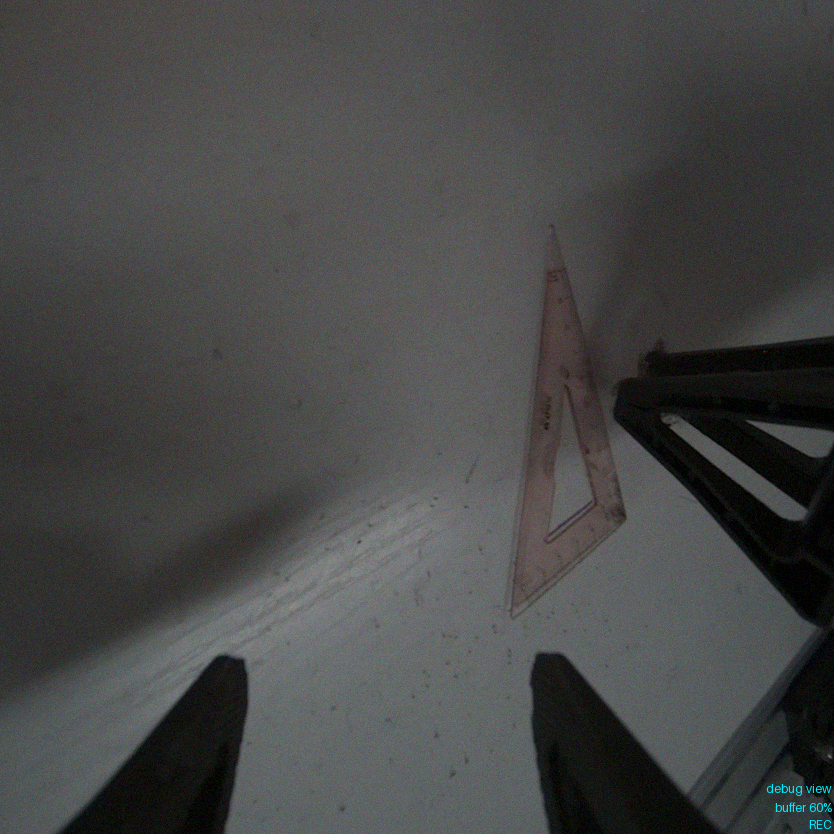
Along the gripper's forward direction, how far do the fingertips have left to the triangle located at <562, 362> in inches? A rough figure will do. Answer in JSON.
{"answer_in": 4}
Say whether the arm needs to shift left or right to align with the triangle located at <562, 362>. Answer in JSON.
{"answer": "right"}
